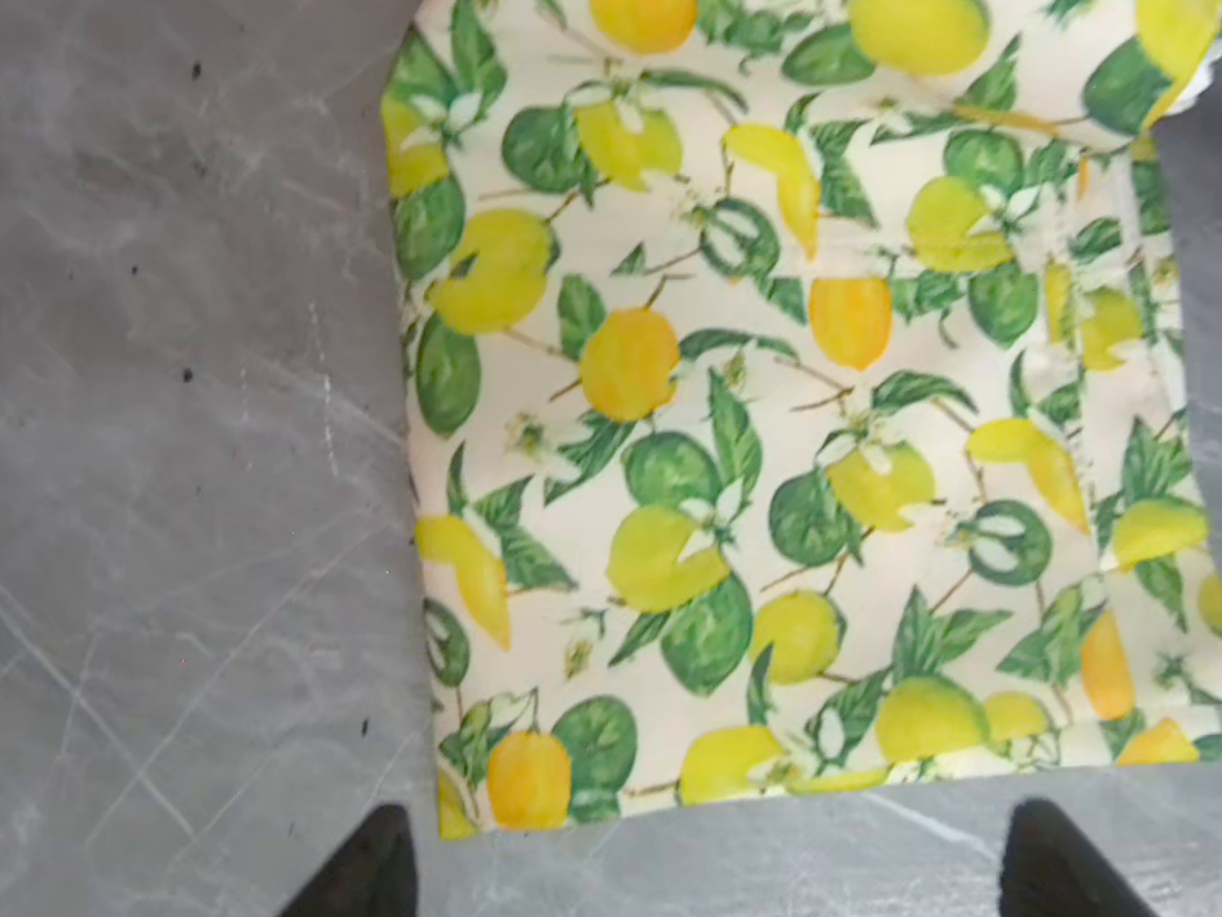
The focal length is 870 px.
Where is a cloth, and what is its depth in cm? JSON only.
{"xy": [803, 40], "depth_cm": 16.5}
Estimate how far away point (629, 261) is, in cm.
19.5
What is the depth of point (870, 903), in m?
0.215
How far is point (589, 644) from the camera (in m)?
0.192
